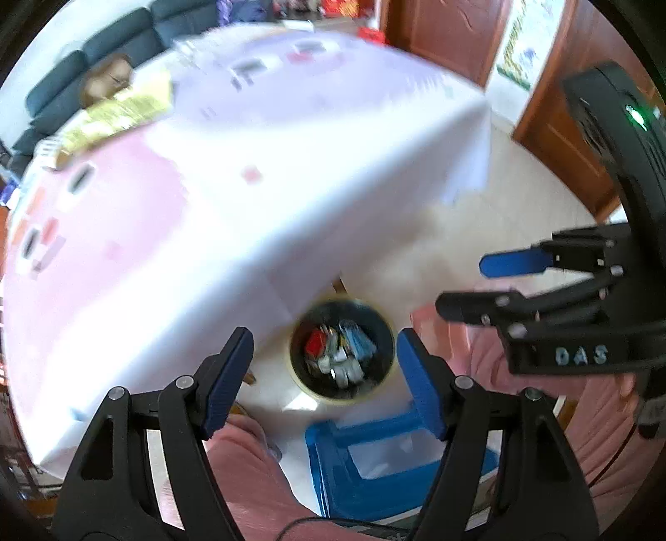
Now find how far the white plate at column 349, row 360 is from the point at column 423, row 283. not in the image
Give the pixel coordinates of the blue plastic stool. column 386, row 461
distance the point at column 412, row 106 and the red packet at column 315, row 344 ~24.4 inches
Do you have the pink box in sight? no
